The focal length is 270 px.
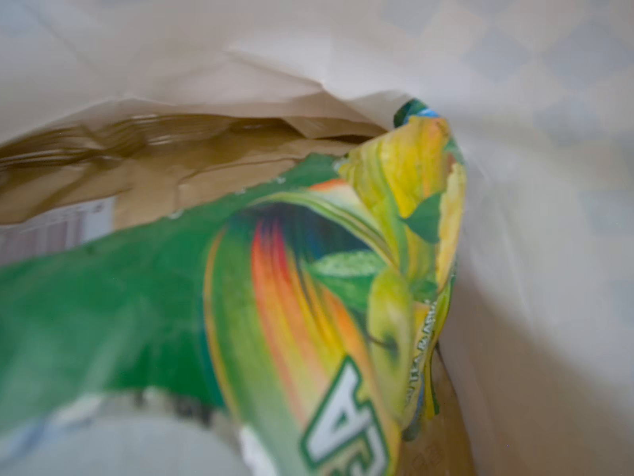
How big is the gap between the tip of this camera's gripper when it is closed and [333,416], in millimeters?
56

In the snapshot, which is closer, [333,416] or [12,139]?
[333,416]

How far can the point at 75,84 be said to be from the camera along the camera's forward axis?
6.7 cm

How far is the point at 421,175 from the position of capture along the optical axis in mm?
66

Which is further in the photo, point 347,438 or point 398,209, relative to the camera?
point 398,209

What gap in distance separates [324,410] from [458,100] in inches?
2.81

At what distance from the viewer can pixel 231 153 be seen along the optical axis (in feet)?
0.301

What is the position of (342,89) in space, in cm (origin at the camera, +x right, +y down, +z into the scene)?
(0.7, -3.9, 7.5)

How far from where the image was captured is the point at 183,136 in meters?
0.095

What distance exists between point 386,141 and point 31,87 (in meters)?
0.090

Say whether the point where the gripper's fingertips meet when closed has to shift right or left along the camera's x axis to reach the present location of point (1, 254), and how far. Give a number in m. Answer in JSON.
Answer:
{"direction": "left", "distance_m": 0.088}

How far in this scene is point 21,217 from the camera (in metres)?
0.081

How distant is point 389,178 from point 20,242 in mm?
109

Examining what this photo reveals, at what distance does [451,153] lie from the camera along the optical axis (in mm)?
66

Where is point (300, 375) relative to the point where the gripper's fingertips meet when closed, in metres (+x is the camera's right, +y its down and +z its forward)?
(0.004, -0.030, -0.050)

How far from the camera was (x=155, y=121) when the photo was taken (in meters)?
0.091

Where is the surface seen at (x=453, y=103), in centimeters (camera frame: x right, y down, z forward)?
(3.4, -3.1, 6.9)

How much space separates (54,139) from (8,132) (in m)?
0.011

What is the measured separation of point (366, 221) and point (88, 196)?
0.089m

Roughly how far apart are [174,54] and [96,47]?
0.053 feet

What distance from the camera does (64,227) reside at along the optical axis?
77 mm

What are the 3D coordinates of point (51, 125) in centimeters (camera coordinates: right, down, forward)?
(-8.6, -3.4, 8.1)

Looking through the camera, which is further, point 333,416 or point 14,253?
point 14,253

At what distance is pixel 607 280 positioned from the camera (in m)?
0.067
